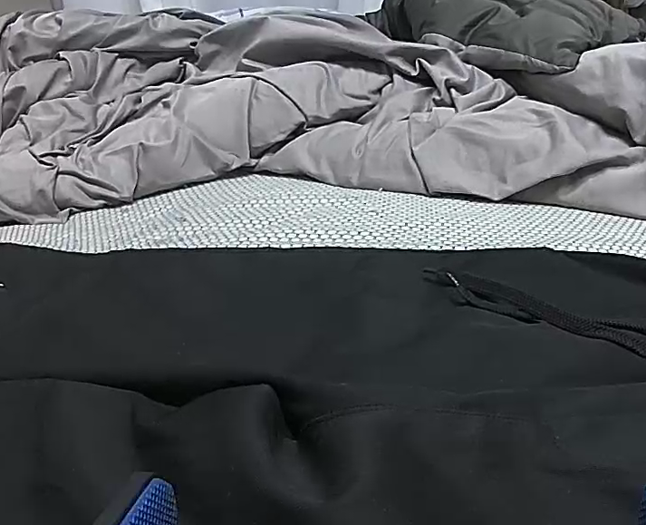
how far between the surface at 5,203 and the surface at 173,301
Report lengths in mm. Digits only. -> 453
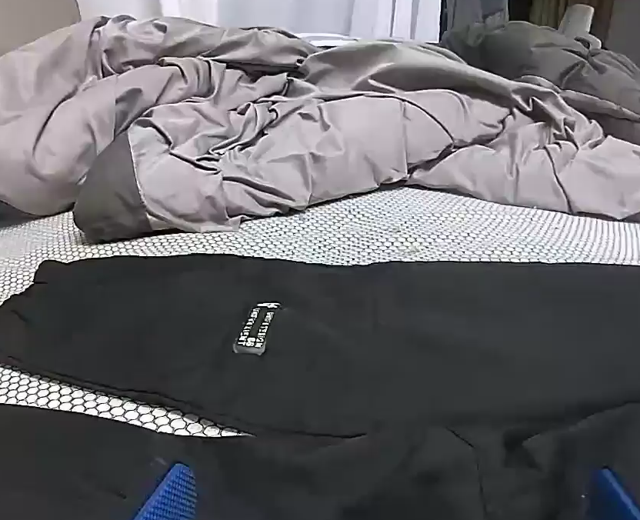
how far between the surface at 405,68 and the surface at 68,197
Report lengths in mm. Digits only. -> 569
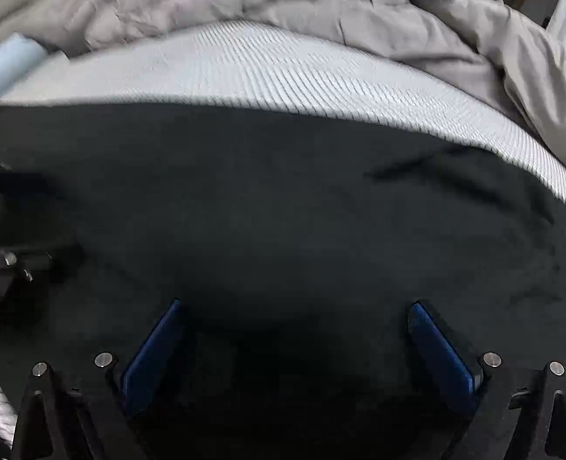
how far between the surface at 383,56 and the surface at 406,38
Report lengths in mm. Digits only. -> 64
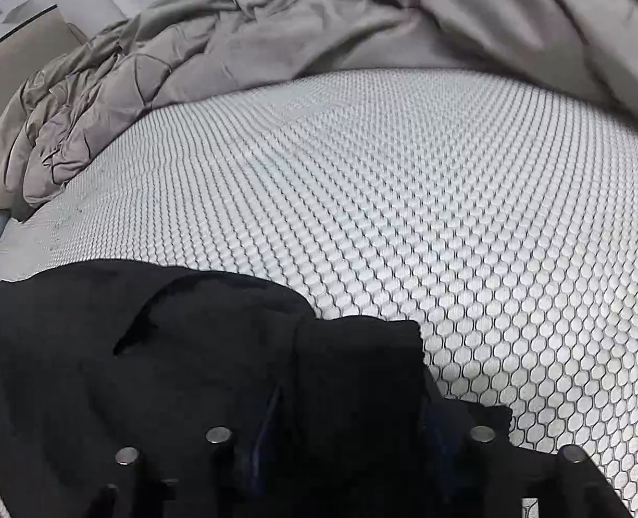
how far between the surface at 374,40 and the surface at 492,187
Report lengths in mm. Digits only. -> 290
